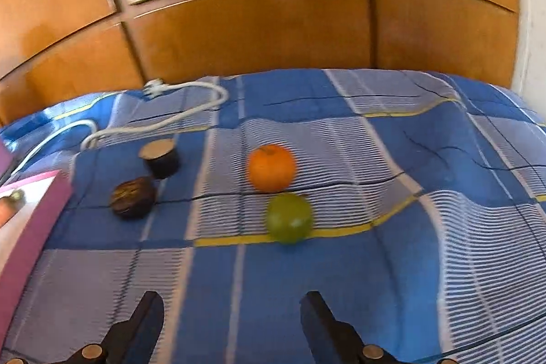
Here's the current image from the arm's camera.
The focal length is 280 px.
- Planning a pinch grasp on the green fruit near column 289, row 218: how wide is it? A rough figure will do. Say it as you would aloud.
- three centimetres
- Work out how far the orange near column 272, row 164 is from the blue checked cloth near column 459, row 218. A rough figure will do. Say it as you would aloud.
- fourteen centimetres
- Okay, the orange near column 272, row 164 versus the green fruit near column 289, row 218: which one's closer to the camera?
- the green fruit
